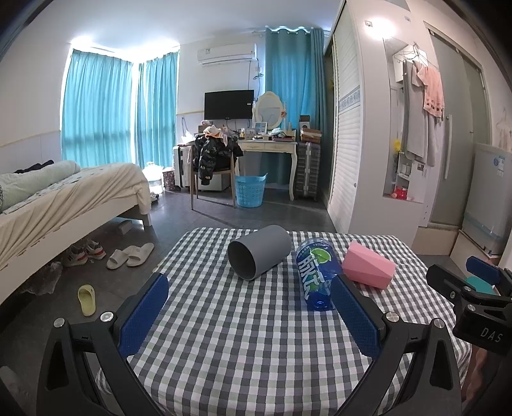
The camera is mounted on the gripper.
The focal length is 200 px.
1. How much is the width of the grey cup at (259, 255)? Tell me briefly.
Roughly 2.7 in.
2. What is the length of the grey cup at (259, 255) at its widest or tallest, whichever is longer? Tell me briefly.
Roughly 4.6 in at its longest.
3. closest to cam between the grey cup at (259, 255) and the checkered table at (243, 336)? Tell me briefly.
The checkered table, I think.
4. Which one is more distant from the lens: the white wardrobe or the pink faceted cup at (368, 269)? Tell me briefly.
Looks like the white wardrobe.
